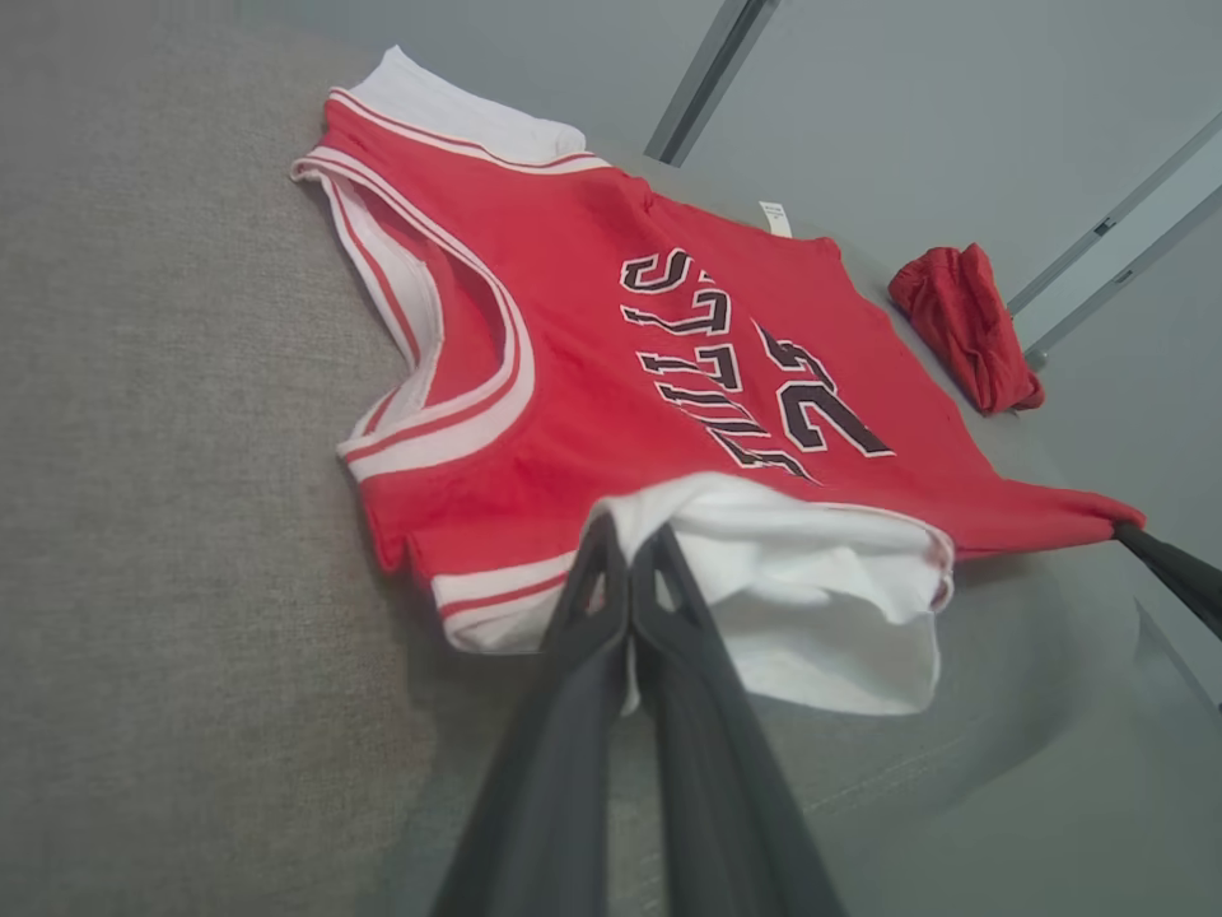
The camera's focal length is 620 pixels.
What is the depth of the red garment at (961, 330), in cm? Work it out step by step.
True size: about 14.9 cm
Endpoints: (928, 251), (995, 411)
Size in the image = sqrt((995 - 928)^2 + (411 - 251)^2) = 173 px
Distance = focal length * true size / size in the image = 620 * 14.9 / 173 = 53.4 cm
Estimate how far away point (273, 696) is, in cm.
15.2
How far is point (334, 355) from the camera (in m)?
0.207
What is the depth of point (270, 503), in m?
0.172
